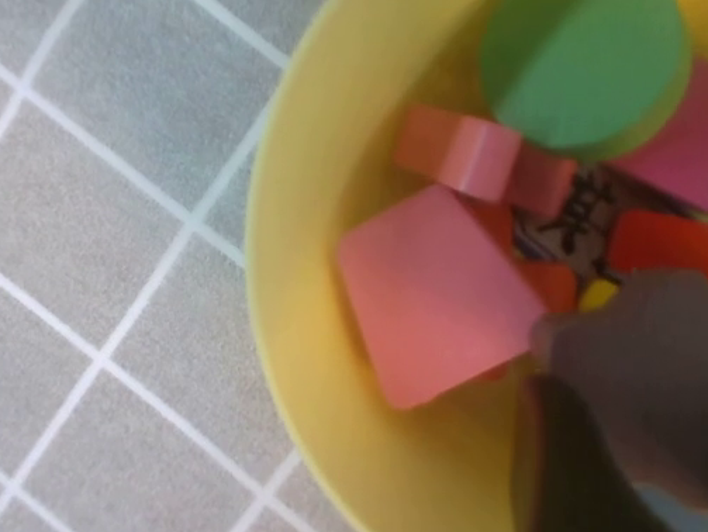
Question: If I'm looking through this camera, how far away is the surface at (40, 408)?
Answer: 8 in

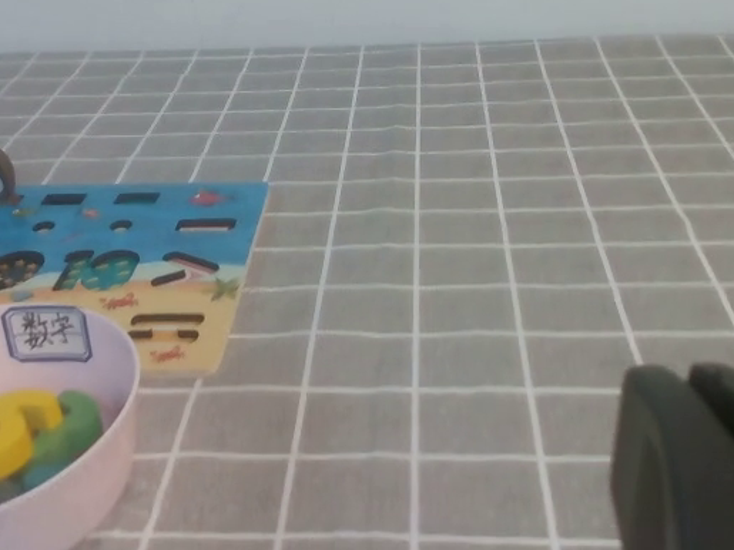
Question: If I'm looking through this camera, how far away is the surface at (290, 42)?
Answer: 28 in

